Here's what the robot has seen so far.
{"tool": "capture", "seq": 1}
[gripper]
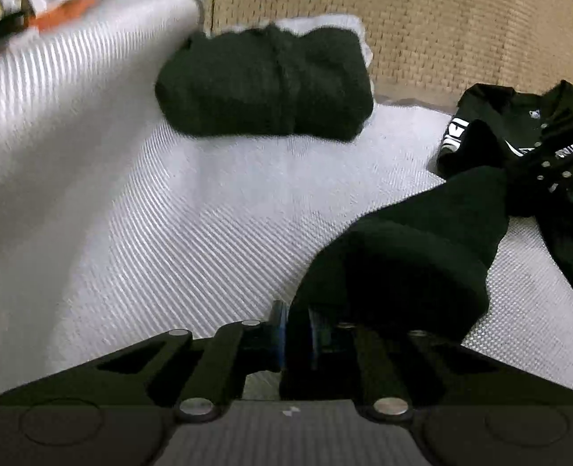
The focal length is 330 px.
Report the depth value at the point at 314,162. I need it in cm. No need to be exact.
The distance between the lens and the point at 314,162 is 31 centimeters.
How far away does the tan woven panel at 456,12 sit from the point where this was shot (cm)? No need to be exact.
The depth at the tan woven panel at 456,12 is 37 centimeters.
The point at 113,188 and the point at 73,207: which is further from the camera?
Seen from the camera, of the point at 113,188 and the point at 73,207 the further one is the point at 113,188.
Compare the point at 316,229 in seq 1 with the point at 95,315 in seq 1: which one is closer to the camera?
Of the point at 316,229 in seq 1 and the point at 95,315 in seq 1, the camera is closer to the point at 95,315 in seq 1.
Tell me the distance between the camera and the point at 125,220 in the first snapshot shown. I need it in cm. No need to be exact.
Judging by eye, the point at 125,220 in the first snapshot shown is 24 centimeters from the camera.
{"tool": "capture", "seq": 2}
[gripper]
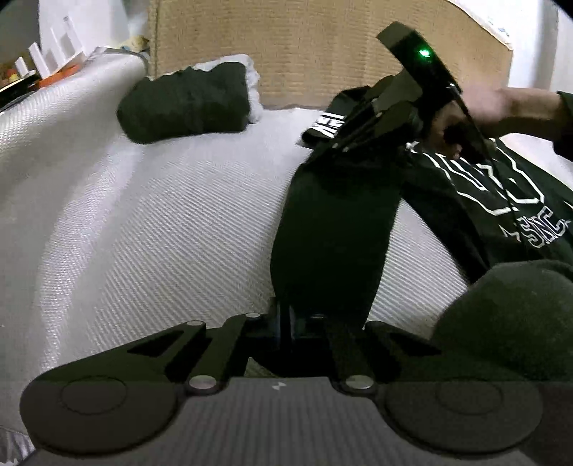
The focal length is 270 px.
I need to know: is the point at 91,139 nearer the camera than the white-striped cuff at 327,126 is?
Yes.
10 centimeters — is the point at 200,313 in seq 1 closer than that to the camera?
No.
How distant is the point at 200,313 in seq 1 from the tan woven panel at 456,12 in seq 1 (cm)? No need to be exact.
The direct distance between the tan woven panel at 456,12 in seq 1 and the point at 200,313 in seq 1 works out to 52 centimeters.
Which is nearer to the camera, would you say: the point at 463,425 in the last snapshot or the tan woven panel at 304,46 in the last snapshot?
In the depth comparison of the point at 463,425 in the last snapshot and the tan woven panel at 304,46 in the last snapshot, the closer one is the point at 463,425 in the last snapshot.
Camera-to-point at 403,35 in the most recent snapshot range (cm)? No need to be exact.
The point at 403,35 in the most recent snapshot sits 16 centimeters from the camera.
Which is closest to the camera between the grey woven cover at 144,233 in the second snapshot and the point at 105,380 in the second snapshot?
Between the grey woven cover at 144,233 in the second snapshot and the point at 105,380 in the second snapshot, the one that comes first in depth is the point at 105,380 in the second snapshot.
